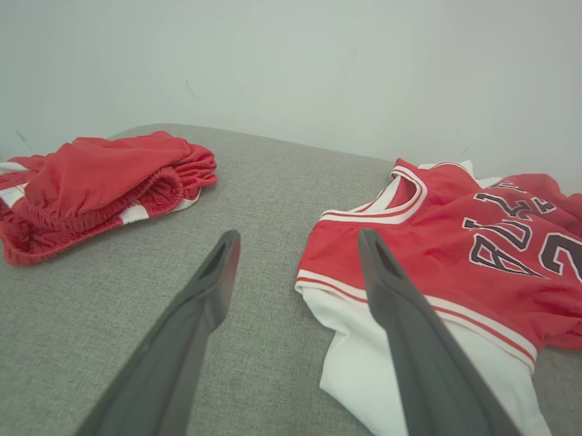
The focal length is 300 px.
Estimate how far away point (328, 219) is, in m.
0.259
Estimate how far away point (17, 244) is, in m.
0.207
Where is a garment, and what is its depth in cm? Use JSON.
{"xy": [56, 197], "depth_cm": 19.7}
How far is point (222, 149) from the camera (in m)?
0.405
